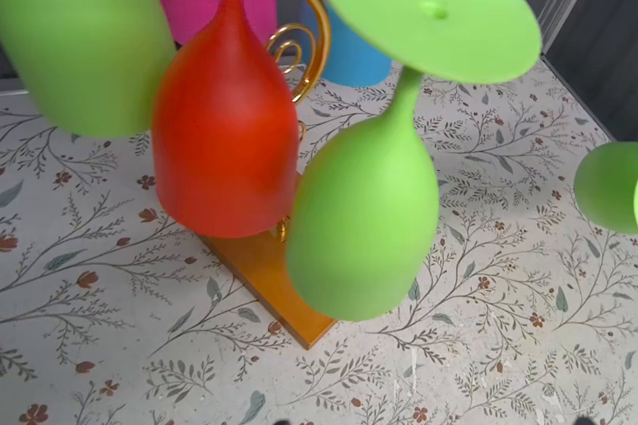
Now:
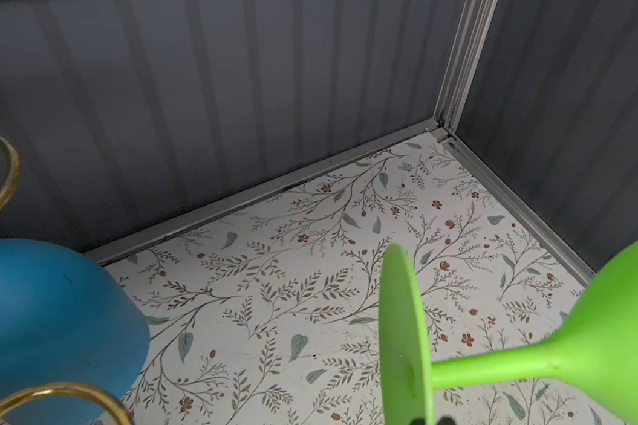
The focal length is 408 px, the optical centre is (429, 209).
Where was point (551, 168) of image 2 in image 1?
[634, 91]
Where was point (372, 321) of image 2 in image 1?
[482, 163]
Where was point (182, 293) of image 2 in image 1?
[339, 105]
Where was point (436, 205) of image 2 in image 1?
[531, 100]
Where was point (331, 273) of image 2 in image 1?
[449, 123]
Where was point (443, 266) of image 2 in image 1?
[537, 143]
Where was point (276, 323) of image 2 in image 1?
hidden
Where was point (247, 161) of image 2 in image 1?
hidden
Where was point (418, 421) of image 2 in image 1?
on the gripper
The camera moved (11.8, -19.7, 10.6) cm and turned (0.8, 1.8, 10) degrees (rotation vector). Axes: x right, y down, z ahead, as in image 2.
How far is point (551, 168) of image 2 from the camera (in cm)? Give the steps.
In image 1: (634, 91)
Lens distortion: small, but non-square pixels can throw off triangulation
Depth ≈ 68.4 cm
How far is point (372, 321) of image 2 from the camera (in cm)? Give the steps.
In image 1: (482, 163)
Lens distortion: small, but non-square pixels can throw off triangulation
Depth ≈ 50.9 cm
